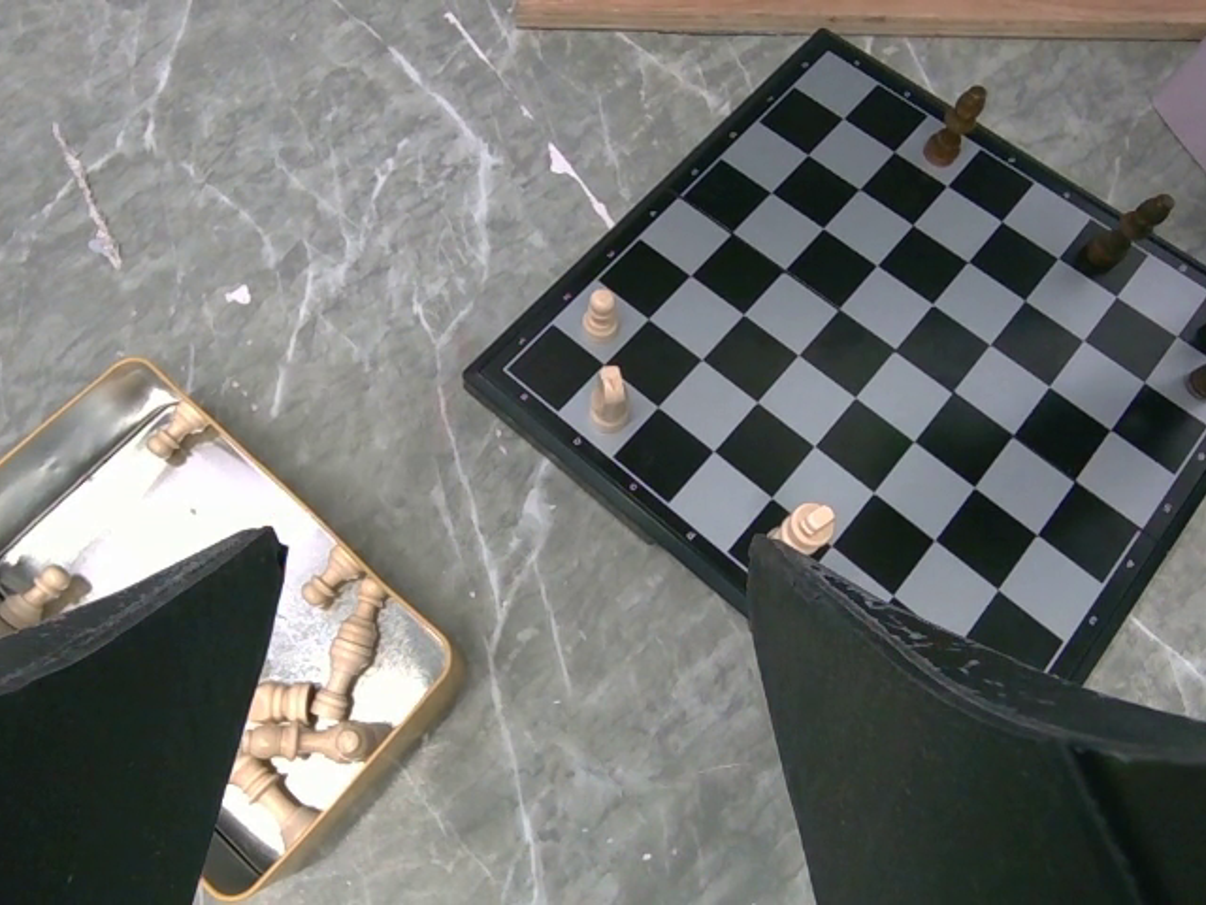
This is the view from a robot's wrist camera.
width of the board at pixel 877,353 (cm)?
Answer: 28.0 cm.
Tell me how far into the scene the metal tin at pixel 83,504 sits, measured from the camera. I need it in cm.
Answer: 36.1 cm.
